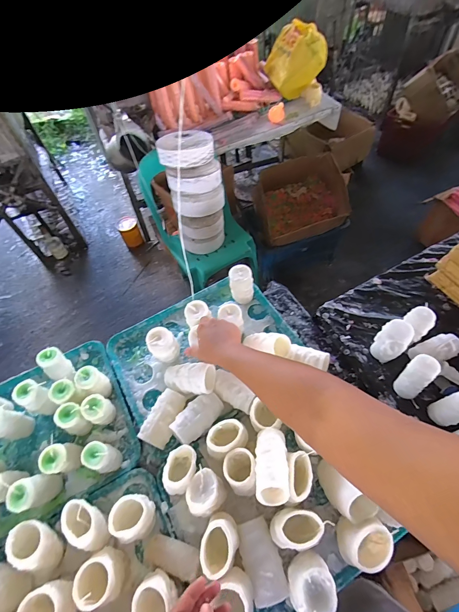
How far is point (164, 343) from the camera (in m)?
0.721
